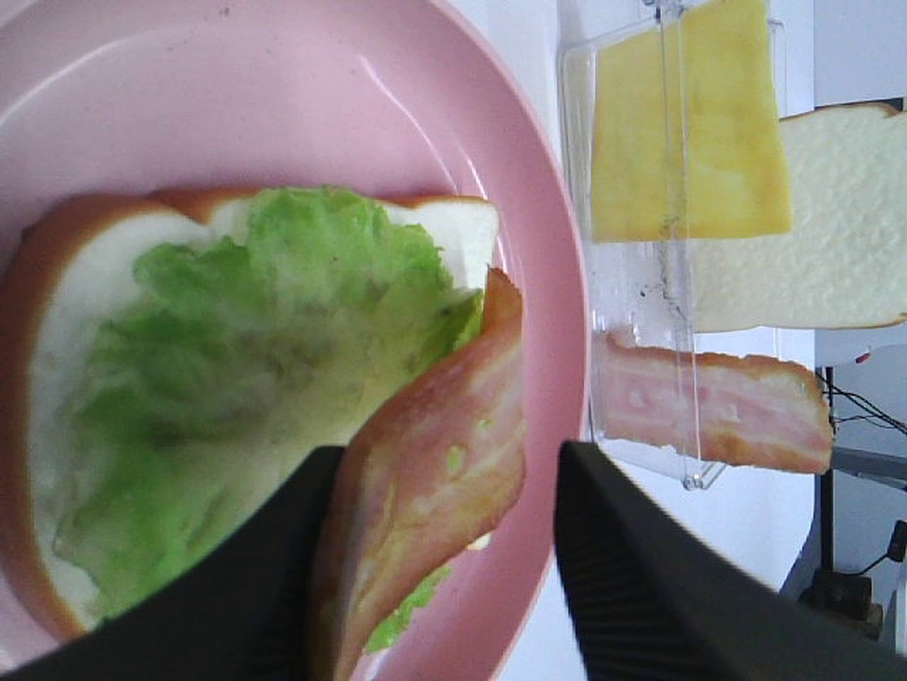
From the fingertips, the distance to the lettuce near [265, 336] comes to 5.3 centimeters.
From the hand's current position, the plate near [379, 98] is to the left.
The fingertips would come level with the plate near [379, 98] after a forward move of 9.8 centimeters.
